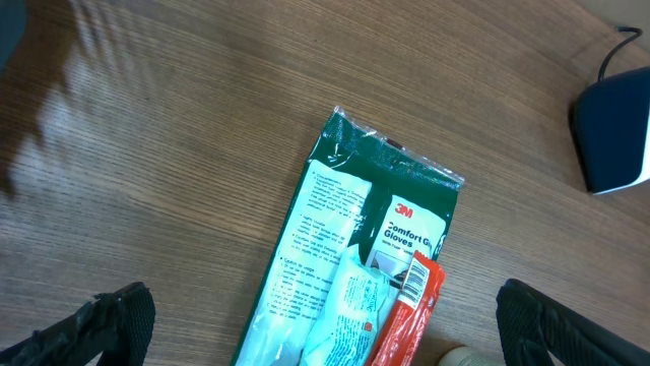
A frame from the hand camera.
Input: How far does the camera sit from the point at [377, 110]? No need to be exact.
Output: about 29 cm
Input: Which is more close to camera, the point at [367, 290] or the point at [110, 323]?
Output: the point at [110, 323]
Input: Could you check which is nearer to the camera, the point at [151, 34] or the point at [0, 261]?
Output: the point at [0, 261]
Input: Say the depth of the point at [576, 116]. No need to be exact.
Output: about 36 cm
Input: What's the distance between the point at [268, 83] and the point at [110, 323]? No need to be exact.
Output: about 22 cm
